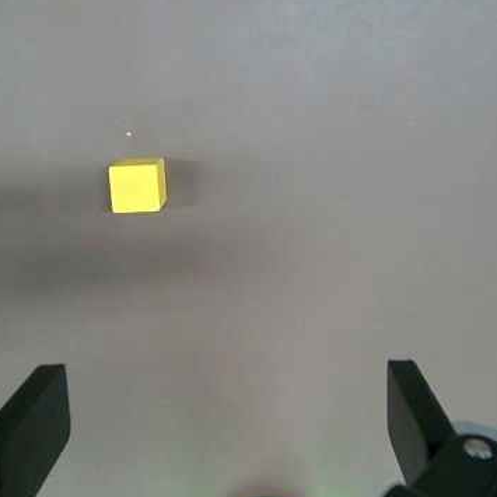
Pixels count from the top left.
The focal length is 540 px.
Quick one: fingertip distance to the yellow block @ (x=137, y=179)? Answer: It's 15.8 inches.
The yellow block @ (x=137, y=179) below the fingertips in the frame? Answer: No.
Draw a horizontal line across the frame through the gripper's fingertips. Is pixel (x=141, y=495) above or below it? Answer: Pixel (x=141, y=495) appears below the gripper's fingertips in the frame.
